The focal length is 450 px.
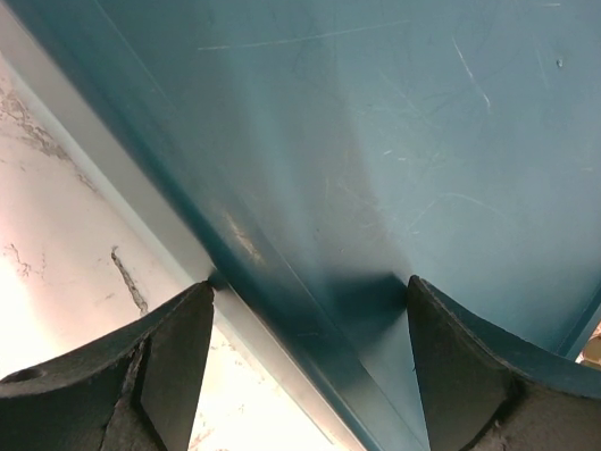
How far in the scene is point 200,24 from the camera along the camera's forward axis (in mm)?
112

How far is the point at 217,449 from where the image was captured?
28.9 centimetres

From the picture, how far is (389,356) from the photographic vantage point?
14.6 centimetres

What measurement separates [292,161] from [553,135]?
0.124m

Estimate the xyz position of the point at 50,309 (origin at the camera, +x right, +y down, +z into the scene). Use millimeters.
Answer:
(-133, 45, 239)

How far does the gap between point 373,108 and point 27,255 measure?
7.73 inches

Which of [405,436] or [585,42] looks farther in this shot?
[585,42]

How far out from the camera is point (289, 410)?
12.34 inches

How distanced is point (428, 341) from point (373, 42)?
0.090 m

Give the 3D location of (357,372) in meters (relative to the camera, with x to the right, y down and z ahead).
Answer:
(0.018, 0.046, 0.139)

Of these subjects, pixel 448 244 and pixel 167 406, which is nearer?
pixel 167 406

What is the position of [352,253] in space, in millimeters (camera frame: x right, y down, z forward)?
(16, 9, 136)

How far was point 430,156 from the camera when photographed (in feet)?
0.493

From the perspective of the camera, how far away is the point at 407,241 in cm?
14.7

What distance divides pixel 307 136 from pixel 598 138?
0.153m

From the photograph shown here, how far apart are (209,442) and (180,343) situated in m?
0.208

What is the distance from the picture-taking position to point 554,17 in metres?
0.178

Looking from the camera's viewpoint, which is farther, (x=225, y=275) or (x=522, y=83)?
(x=522, y=83)

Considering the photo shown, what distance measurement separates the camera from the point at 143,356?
0.294 ft

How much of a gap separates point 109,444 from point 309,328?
2.53 inches

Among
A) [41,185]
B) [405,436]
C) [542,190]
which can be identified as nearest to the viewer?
[405,436]

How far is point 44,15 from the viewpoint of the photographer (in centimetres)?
9.5

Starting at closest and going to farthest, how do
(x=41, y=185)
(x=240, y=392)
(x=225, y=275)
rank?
(x=225, y=275) → (x=41, y=185) → (x=240, y=392)
